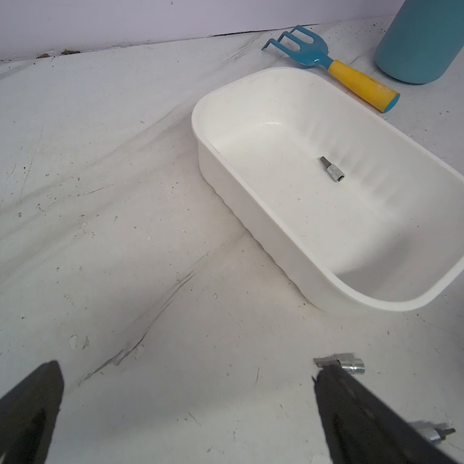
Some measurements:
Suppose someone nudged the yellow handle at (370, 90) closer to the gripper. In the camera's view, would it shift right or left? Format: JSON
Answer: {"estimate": "left"}
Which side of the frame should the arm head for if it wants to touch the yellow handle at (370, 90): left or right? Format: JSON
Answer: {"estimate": "right"}
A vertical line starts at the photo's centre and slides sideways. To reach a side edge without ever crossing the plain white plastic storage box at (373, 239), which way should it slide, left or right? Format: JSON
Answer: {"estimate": "left"}
